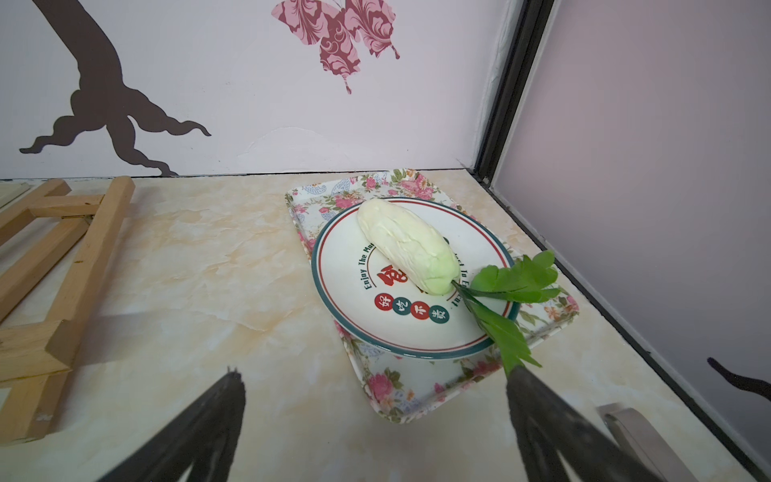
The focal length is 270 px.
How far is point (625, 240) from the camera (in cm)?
32.2
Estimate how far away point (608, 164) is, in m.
0.34
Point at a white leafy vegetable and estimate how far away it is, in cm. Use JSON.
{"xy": [400, 241], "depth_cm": 26.6}
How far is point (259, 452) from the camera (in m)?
0.17
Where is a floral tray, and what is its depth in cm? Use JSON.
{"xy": [388, 396], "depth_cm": 19.7}
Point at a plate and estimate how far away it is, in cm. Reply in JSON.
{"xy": [330, 267], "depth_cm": 26.9}
